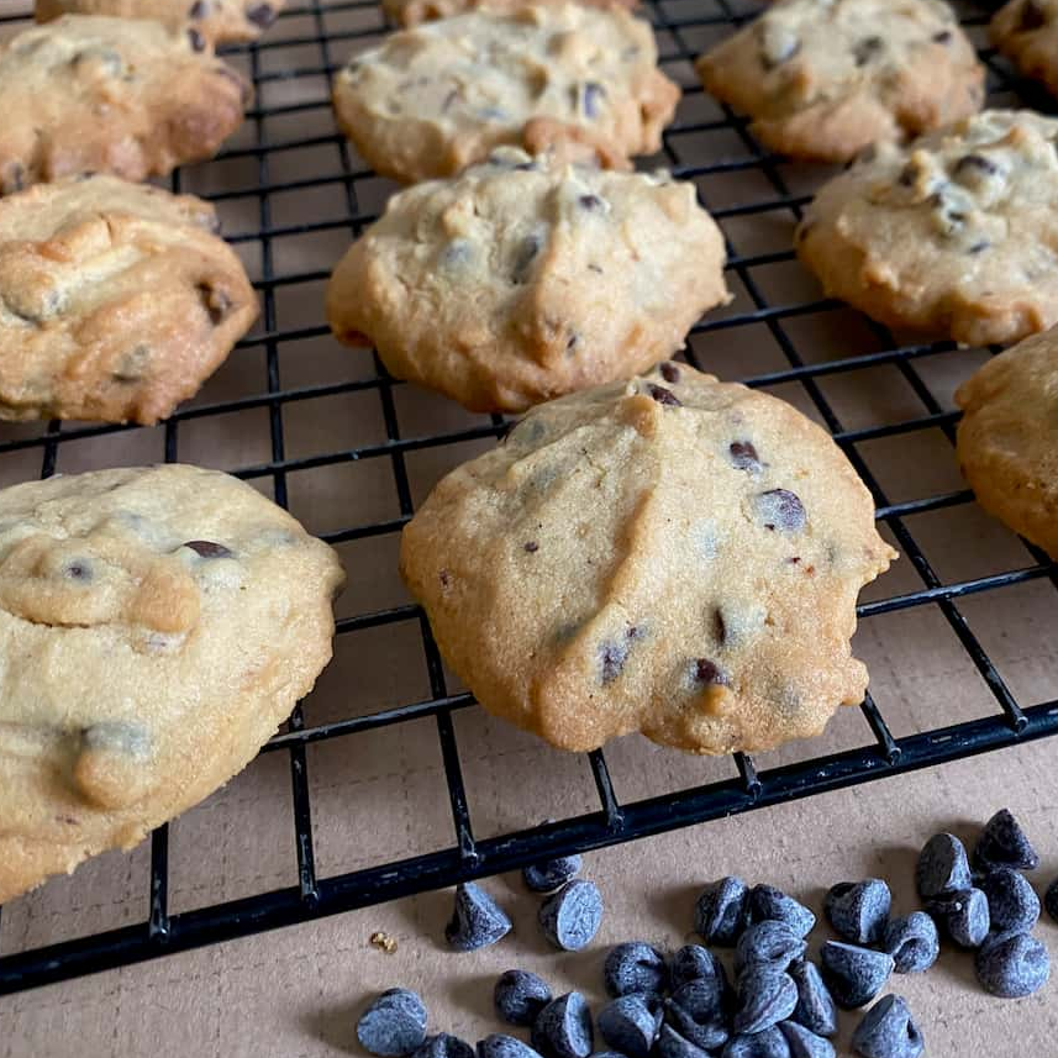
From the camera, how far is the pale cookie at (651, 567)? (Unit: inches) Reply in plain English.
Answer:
Roughly 9.2 inches.
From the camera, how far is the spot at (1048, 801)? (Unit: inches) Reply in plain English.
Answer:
Roughly 9.9 inches.
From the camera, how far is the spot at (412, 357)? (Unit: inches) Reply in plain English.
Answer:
Roughly 11.2 inches.
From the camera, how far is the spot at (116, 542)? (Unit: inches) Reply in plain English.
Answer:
Roughly 9.2 inches.
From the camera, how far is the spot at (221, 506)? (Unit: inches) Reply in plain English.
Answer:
Roughly 9.9 inches.
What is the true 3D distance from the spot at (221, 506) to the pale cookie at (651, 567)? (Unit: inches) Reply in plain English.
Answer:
Around 2.7 inches.
